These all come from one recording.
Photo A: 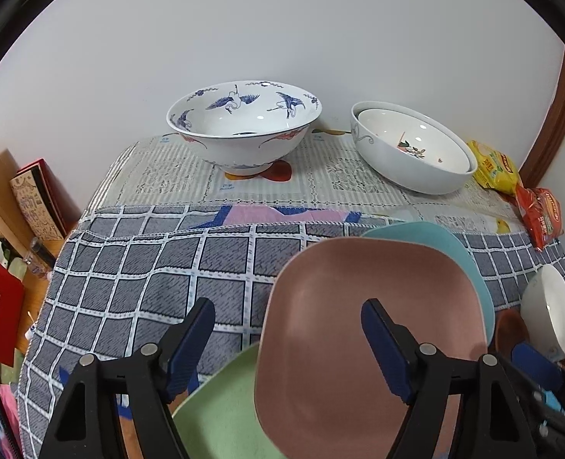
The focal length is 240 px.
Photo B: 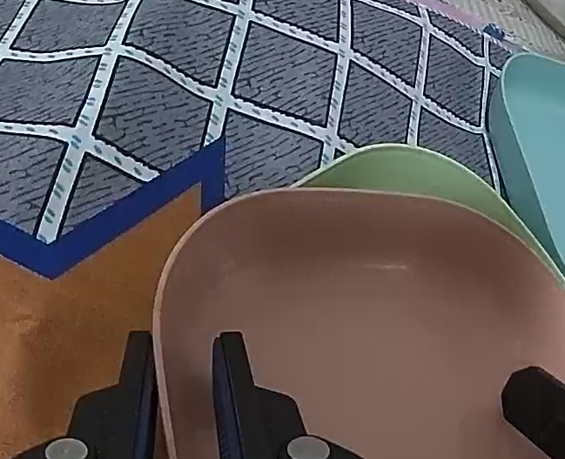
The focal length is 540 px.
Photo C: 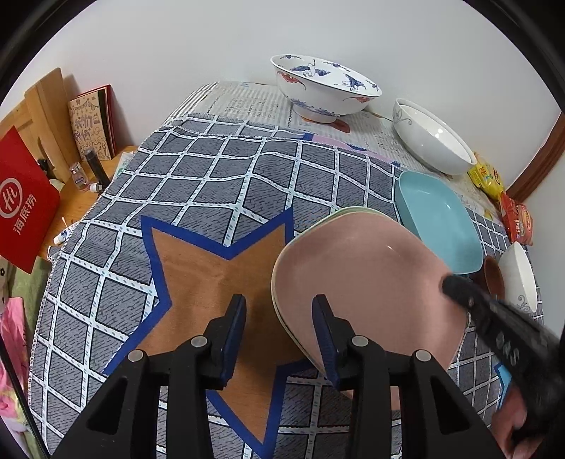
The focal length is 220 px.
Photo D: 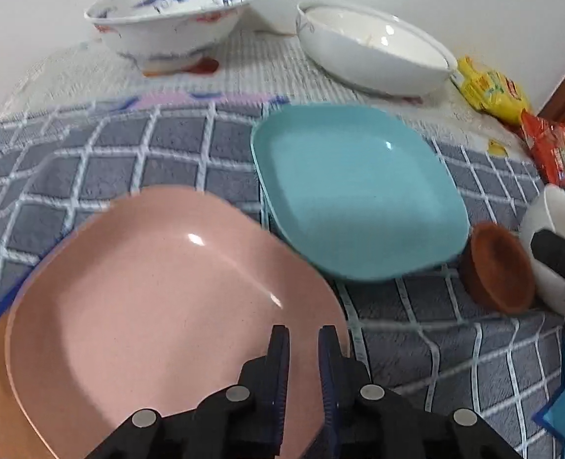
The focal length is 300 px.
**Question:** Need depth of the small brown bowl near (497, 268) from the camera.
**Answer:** The small brown bowl near (497, 268) lies at roughly 0.186 meters from the camera.

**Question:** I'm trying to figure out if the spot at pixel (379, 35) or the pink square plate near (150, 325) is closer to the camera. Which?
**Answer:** Weighing the spot at pixel (379, 35) against the pink square plate near (150, 325) for camera distance, the nearer is the pink square plate near (150, 325).

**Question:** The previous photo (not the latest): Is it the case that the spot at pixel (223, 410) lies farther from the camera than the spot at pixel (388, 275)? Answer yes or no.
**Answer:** no

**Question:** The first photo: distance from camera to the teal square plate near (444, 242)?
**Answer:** Seen from the camera, the teal square plate near (444, 242) lies at a depth of 0.199 meters.

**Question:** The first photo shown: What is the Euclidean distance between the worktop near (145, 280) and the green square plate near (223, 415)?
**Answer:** The Euclidean distance from the worktop near (145, 280) to the green square plate near (223, 415) measures 0.123 meters.

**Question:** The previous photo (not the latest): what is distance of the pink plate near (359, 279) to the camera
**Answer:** The pink plate near (359, 279) has a depth from the camera of 0.156 meters.

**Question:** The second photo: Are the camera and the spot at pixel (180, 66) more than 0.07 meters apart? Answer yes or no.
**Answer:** yes

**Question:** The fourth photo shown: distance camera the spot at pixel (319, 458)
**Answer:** Seen from the camera, the spot at pixel (319, 458) lies at a depth of 0.115 meters.

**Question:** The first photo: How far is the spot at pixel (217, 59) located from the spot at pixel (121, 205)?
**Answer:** The spot at pixel (217, 59) and the spot at pixel (121, 205) sit about 0.248 meters from each other.

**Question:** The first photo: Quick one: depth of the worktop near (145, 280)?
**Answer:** Seen from the camera, the worktop near (145, 280) lies at a depth of 0.172 meters.

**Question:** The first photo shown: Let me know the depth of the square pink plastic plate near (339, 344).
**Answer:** The distance from the camera to the square pink plastic plate near (339, 344) is 0.134 meters.

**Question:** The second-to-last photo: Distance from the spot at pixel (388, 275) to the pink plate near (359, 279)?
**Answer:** The Euclidean distance from the pink plate near (359, 279) to the spot at pixel (388, 275) measures 0.027 meters.

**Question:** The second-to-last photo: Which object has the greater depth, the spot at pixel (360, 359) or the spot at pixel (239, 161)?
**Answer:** Comparing how far the spot at pixel (360, 359) and the spot at pixel (239, 161) are from the camera, the farther is the spot at pixel (239, 161).

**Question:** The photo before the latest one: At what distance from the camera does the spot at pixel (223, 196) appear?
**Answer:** The range from the camera to the spot at pixel (223, 196) is 0.171 meters.

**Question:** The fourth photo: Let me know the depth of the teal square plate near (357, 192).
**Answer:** The picture puts the teal square plate near (357, 192) at a depth of 0.212 meters.

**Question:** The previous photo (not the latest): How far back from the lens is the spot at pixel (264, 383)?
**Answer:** The spot at pixel (264, 383) lies at roughly 0.126 meters from the camera.

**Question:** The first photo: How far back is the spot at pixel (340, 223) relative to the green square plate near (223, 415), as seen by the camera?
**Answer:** The camera's distance to the spot at pixel (340, 223) is greater than its distance to the green square plate near (223, 415) by 0.100 meters.

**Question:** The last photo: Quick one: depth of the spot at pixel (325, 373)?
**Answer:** In camera coordinates, the spot at pixel (325, 373) has a depth of 0.090 meters.

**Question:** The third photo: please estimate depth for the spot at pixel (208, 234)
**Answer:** The estimated depth of the spot at pixel (208, 234) from the camera is 0.149 meters.

